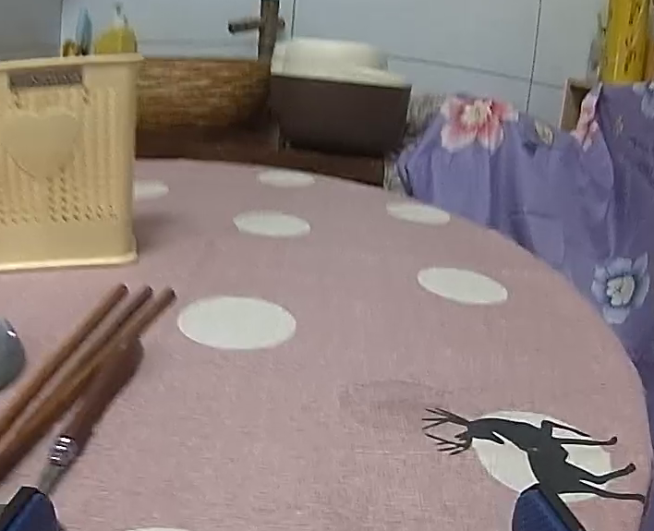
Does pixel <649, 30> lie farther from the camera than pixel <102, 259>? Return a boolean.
True
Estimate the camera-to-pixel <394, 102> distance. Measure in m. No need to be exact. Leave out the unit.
0.88
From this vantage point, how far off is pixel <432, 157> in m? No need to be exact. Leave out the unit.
0.90
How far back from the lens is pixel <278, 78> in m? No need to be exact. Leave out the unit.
0.89
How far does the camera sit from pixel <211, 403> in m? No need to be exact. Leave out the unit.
0.26
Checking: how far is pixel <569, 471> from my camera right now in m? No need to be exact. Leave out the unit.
0.23
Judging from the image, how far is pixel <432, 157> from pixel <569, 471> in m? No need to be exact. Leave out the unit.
0.73
